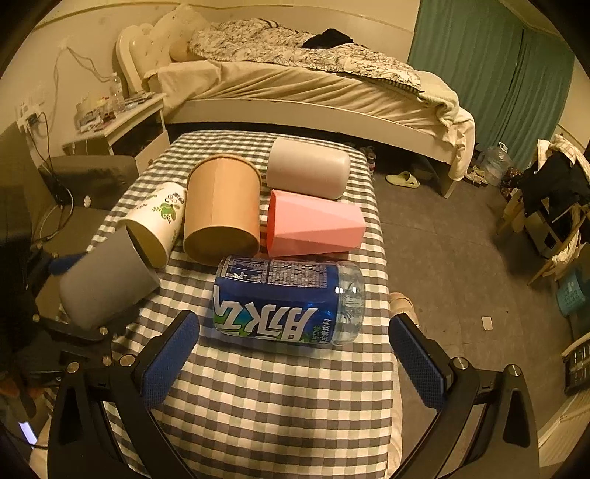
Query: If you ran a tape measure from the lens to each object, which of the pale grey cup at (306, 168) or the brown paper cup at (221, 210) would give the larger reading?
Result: the pale grey cup
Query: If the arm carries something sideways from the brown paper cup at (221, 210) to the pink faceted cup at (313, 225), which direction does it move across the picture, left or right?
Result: right
